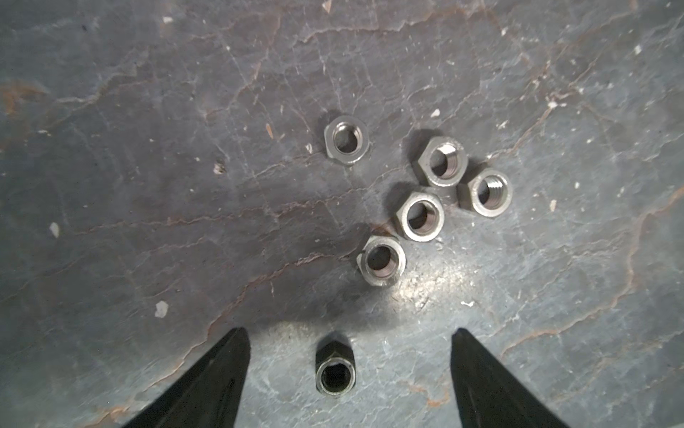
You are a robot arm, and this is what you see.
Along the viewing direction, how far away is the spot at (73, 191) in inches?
4.5 inches
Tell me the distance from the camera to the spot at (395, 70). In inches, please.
5.0 inches
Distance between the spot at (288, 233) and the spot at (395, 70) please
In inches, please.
3.9 inches
